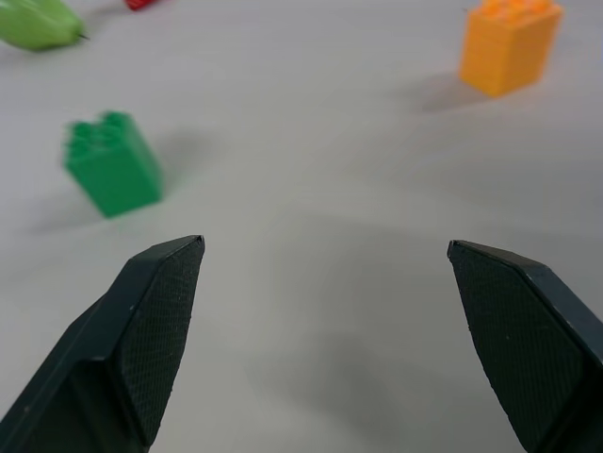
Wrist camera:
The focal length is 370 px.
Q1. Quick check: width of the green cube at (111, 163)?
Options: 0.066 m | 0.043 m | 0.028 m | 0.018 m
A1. 0.043 m

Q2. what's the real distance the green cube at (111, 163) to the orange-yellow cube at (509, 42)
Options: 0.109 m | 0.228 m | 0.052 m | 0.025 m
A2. 0.228 m

